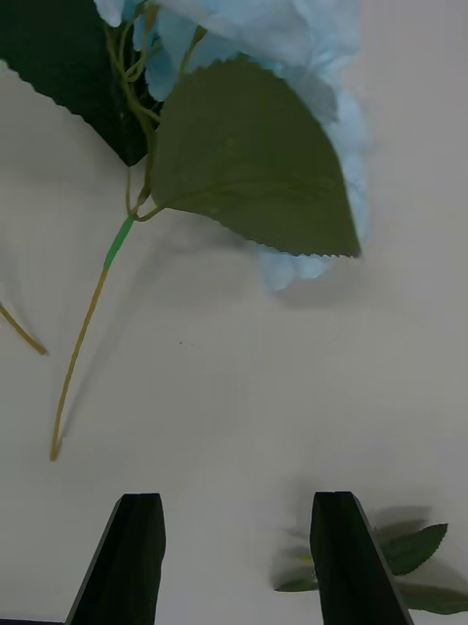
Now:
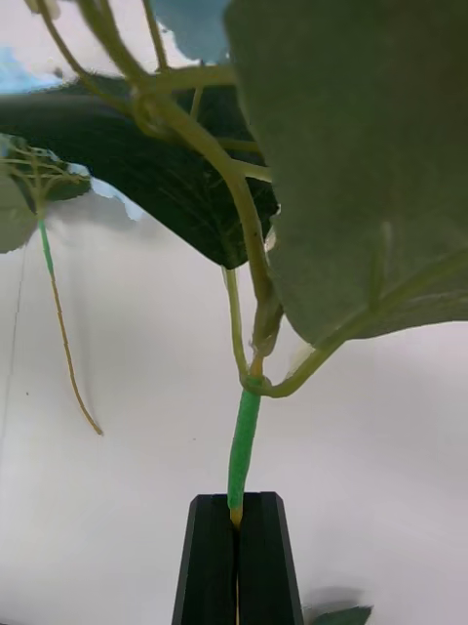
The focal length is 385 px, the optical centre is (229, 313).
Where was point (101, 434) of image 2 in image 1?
[45, 352]
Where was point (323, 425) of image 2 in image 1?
[369, 294]
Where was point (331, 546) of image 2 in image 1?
[388, 458]
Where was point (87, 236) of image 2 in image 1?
out of view
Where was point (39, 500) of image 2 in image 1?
out of view
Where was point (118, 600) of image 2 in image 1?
hidden
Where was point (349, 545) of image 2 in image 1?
[411, 453]
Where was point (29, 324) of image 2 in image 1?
out of view
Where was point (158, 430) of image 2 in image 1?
[128, 335]
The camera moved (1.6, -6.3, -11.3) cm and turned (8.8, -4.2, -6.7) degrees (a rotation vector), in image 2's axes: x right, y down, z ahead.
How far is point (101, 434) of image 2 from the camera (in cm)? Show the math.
In image 1: (45, 352)
Lens distortion: small
Without the rotation = (45, 352) rotated by (-8.8, 4.2, 6.7) degrees = (68, 391)
Parallax in y = 391 − 434 = -43 px
Pixels from centre = 391 − 313 = 78 px
Depth = (focal length × move down − pixels from centre × move ahead) ÷ parallax = (385 × (-6.3) − 78 × (-11.3)) ÷ (-43) = (-2425.5 − (-881.4)) ÷ (-43) = -1544.1 ÷ (-43) = 35.9 cm
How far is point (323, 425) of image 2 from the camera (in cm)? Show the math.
In image 1: (369, 294)
Lens distortion: small
Without the rotation = (369, 294) rotated by (-8.8, 4.2, 6.7) degrees = (401, 372)
Parallax in x = 401 − 323 = 78 px
Pixels from centre = 401 − 229 = 172 px
Depth = (focal length × move right − pixels from centre × move ahead) ÷ parallax = (385 × 1.6 − 172 × (-11.3)) ÷ 78 = (616 − (-1943.6)) ÷ 78 = 2559.6 ÷ 78 = 32.8 cm
